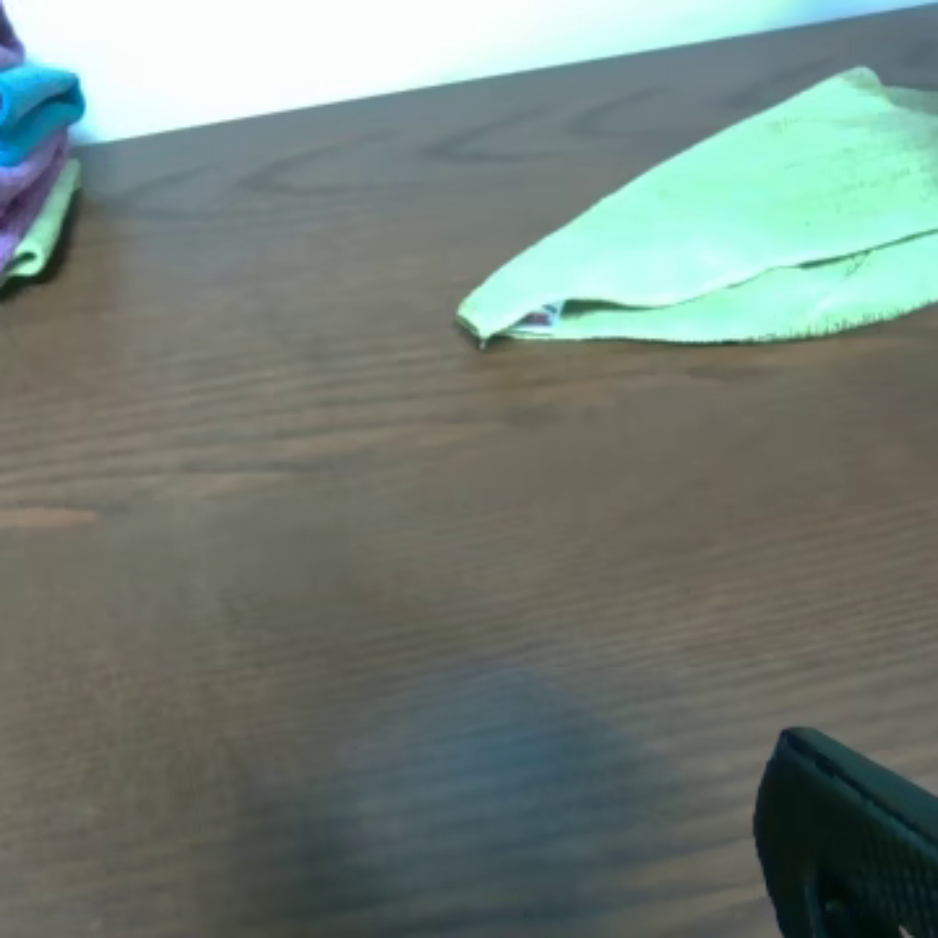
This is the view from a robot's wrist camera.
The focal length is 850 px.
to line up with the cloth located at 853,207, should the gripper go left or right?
Right.
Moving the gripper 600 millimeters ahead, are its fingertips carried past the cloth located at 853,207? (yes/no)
Yes.
